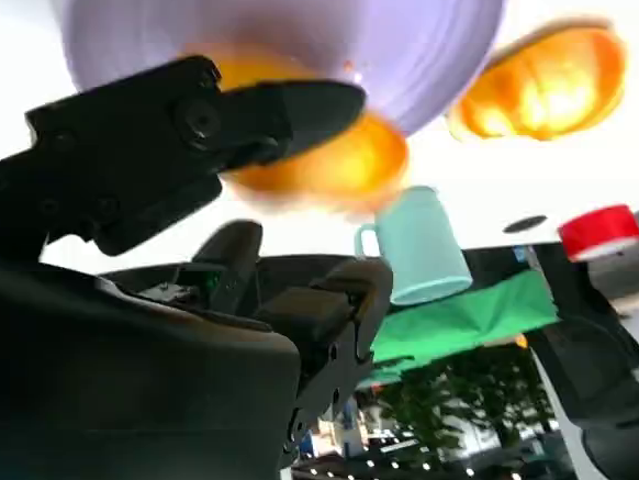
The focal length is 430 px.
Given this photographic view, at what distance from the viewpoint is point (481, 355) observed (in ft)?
13.545

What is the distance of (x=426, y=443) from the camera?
13.068 feet

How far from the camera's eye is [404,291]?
0.395m

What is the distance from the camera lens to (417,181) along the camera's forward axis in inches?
16.04

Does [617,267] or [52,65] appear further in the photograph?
[617,267]

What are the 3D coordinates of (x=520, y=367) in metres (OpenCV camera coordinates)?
(1.899, 1.204, 4.086)

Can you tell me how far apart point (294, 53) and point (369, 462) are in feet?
16.632

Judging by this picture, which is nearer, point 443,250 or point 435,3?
point 435,3

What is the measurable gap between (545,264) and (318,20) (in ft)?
3.813

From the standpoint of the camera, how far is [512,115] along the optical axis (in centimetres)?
26.3

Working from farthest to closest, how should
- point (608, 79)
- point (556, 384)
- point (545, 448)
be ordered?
point (545, 448) → point (556, 384) → point (608, 79)

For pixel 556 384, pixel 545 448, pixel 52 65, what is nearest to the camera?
pixel 52 65

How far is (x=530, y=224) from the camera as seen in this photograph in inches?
23.49

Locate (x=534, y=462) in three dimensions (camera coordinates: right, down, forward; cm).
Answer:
(210.0, 218.7, 422.7)

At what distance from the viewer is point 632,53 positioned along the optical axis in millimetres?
285

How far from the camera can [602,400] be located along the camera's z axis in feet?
3.652

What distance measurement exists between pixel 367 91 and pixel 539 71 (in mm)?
97

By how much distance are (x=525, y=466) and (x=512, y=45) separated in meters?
5.008

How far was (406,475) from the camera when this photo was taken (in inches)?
178.58

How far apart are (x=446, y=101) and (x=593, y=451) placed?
1.298m

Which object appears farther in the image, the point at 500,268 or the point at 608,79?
the point at 500,268

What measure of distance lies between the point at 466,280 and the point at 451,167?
105 millimetres

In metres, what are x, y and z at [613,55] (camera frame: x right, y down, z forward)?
(0.165, -0.104, 0.243)
